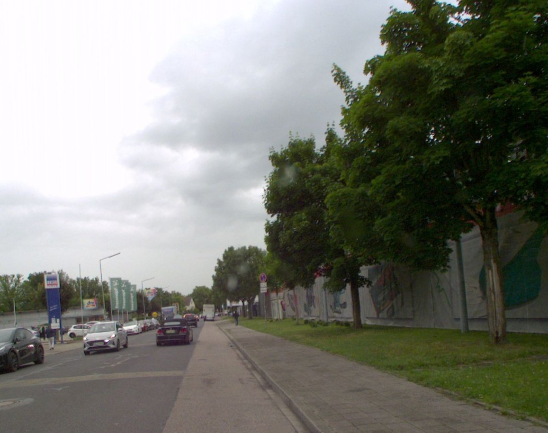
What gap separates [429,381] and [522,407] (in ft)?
6.61

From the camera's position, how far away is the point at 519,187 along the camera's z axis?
10688 millimetres

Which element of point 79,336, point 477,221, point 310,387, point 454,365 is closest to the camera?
point 310,387

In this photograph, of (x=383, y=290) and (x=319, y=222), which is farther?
(x=383, y=290)

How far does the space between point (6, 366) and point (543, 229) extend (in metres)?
15.1

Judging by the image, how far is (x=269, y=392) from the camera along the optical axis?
8.49 meters

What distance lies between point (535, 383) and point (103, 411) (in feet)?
20.2

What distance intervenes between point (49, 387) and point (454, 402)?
323 inches

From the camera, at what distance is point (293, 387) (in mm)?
8127

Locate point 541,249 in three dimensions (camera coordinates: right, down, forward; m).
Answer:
(6.69, 0.99, 13.39)

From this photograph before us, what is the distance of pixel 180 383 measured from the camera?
30.5 feet

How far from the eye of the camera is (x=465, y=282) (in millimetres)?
15414

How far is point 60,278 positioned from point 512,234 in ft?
126

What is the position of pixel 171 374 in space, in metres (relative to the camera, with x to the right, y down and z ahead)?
(-2.58, 3.87, 10.85)

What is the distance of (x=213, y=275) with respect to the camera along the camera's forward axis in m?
66.1

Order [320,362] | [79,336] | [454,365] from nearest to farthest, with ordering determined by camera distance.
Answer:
[454,365] < [320,362] < [79,336]

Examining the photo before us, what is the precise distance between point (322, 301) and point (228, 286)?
95.3ft

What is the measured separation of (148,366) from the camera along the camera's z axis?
41.4 ft

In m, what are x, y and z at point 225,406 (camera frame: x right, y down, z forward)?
(-0.78, 3.01, 7.03)

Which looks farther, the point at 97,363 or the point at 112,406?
the point at 97,363

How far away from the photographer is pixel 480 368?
26.3 feet

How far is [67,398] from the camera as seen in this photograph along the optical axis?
25.2 ft

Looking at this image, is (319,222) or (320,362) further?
(319,222)
